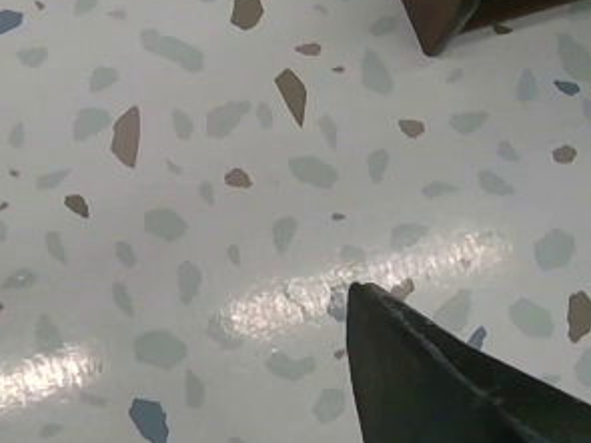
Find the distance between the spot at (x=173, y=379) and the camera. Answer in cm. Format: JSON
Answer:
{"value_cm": 30}
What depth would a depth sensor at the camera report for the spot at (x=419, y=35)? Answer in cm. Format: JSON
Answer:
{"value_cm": 35}
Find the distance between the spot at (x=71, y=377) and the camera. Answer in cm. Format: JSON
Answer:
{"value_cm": 30}
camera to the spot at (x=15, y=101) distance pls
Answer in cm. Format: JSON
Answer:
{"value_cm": 32}
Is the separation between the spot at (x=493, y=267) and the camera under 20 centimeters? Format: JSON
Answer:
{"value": false}
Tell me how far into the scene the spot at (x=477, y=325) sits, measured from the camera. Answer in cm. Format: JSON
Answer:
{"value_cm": 33}
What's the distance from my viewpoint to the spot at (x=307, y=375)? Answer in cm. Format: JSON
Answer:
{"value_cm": 31}
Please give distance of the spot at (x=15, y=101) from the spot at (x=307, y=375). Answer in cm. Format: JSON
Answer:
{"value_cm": 17}
